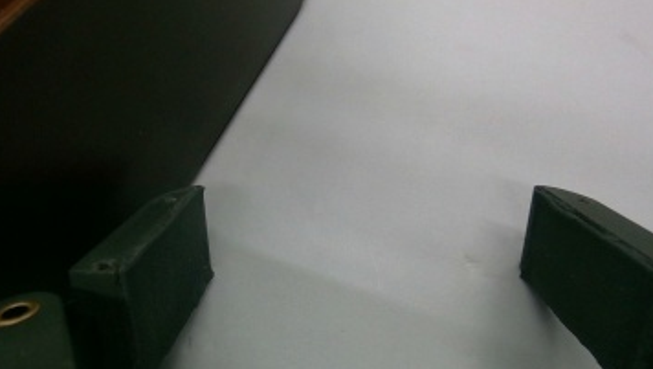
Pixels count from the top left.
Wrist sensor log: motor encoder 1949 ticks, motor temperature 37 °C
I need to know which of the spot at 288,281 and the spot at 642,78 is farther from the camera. the spot at 642,78
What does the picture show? Two dark green gripper fingers are open over an empty white surface, with a black area at the upper left.
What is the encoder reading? 1949 ticks
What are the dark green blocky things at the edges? Gripper fingers
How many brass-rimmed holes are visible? One
